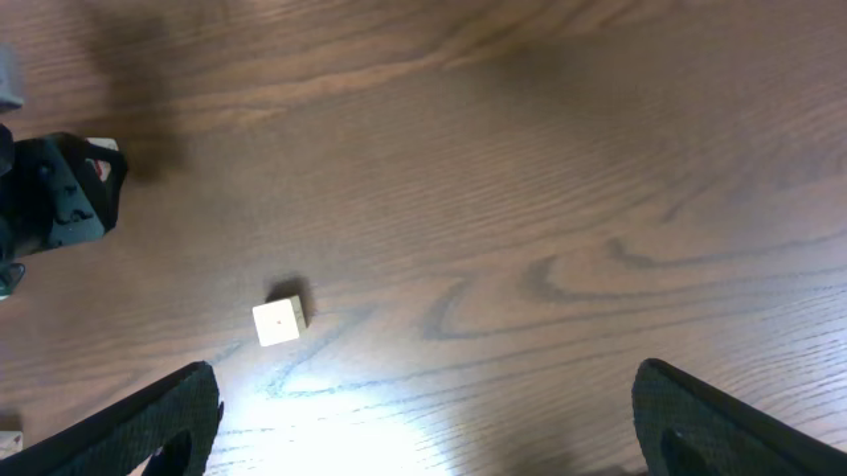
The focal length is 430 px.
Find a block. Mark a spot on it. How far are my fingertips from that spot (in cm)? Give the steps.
Where the fingertips would meet: pixel (418, 393), depth ≈ 9.5 cm
Block: pixel (278, 316), depth ≈ 32.7 cm
Ahead = object depth - fingertip depth = 32.7 - 9.5 = 23.2 cm
Right of the fingertips ≈ -10.7 cm
Down from the fingertips ≈ 2.7 cm
Distance = √(ahead² + right² + down²) = √(23.2² + (-10.7)² + 2.7²) = 25.7 cm
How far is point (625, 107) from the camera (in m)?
0.371
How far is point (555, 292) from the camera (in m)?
0.365
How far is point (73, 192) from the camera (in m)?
0.258
